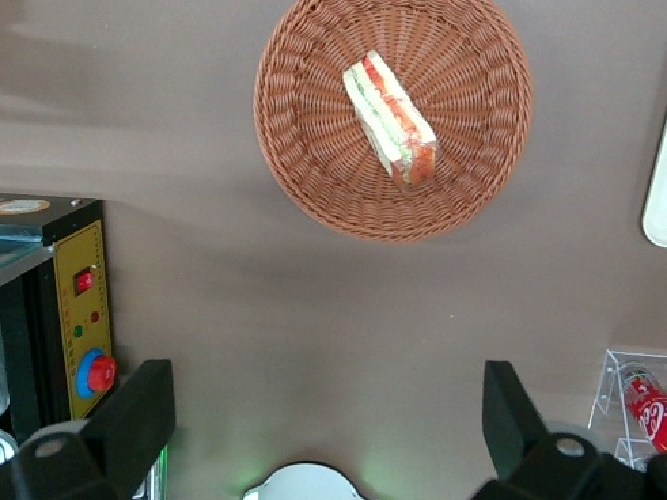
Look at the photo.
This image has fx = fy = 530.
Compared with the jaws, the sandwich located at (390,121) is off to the right.
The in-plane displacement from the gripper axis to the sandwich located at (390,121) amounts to 1.3 in right and 2.7 in up.
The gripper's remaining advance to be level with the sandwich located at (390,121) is 14.1 in.
